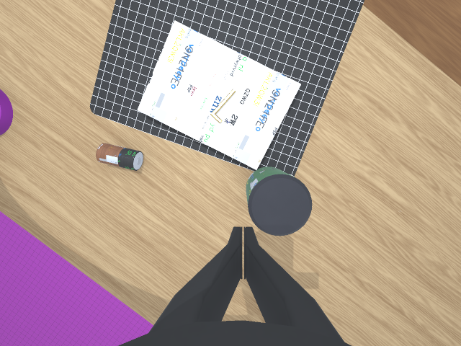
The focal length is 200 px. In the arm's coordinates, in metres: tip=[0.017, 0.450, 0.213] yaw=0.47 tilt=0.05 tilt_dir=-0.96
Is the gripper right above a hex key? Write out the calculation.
Hex key: at (221, 105)
Going straight down, the gripper lands at: (241, 186)
Offset right in the image ~ -0.030 m
Offset up in the image ~ 0.129 m
Image right, in the arm's axes = (cos(yaw), sin(yaw)) = (cos(0.47), sin(0.47)) = (0.892, 0.453)
Image up, in the arm's axes = (-sin(yaw), cos(yaw)) = (-0.453, 0.892)
Move = offset right * image right + offset up * image up = -0.030 * (0.892, 0.453) + 0.129 * (-0.453, 0.892) = (-0.085, 0.101) m
Goal = tip + move = (0.017, 0.450) + (-0.085, 0.101) = (-0.068, 0.551) m
Distance to move = sqrt((-0.085)**2 + 0.101**2) = 0.132 m
Lined up (within 0.02 m)? 0.132 >= 0.02, so no
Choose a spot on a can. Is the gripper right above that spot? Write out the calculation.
Can: at (277, 201)
Going straight down, the gripper lands at: (241, 186)
Offset right in the image ~ 0.041 m
Offset up in the image ~ 0.003 m
Image right, in the arm's axes = (cos(yaw), sin(yaw)) = (cos(0.47), sin(0.47)) = (0.892, 0.453)
Image up, in the arm's axes = (-sin(yaw), cos(yaw)) = (-0.453, 0.892)
Move = offset right * image right + offset up * image up = 0.041 * (0.892, 0.453) + 0.003 * (-0.453, 0.892) = (0.035, 0.021) m
Goal = tip + move = (0.017, 0.450) + (0.035, 0.021) = (0.052, 0.471) m
Distance to move = sqrt(0.035**2 + 0.021**2) = 0.041 m
Lined up (within 0.02 m)? 0.041 >= 0.02, so no
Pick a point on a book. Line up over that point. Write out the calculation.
Book: at (205, 83)
Going straight down, the gripper lands at: (241, 186)
Offset right in the image ~ -0.054 m
Offset up in the image ~ 0.162 m
Image right, in the arm's axes = (cos(yaw), sin(yaw)) = (cos(0.47), sin(0.47)) = (0.892, 0.453)
Image up, in the arm's axes = (-sin(yaw), cos(yaw)) = (-0.453, 0.892)
Move = offset right * image right + offset up * image up = -0.054 * (0.892, 0.453) + 0.162 * (-0.453, 0.892) = (-0.122, 0.120) m
Goal = tip + move = (0.017, 0.450) + (-0.122, 0.120) = (-0.105, 0.570) m
Distance to move = sqrt((-0.122)**2 + 0.120**2) = 0.171 m
Lined up to begin with (within 0.02 m)? 0.171 >= 0.02, so no
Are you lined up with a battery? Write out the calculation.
Battery: at (119, 156)
Going straight down, the gripper lands at: (241, 186)
Offset right in the image ~ -0.190 m
Offset up in the image ~ 0.054 m
Image right, in the arm's axes = (cos(yaw), sin(yaw)) = (cos(0.47), sin(0.47)) = (0.892, 0.453)
Image up, in the arm's axes = (-sin(yaw), cos(yaw)) = (-0.453, 0.892)
Move = offset right * image right + offset up * image up = -0.190 * (0.892, 0.453) + 0.054 * (-0.453, 0.892) = (-0.194, -0.038) m
Goal = tip + move = (0.017, 0.450) + (-0.194, -0.038) = (-0.177, 0.412) m
Distance to move = sqrt((-0.194)**2 + (-0.038)**2) = 0.198 m
Lined up (within 0.02 m)? 0.198 >= 0.02, so no
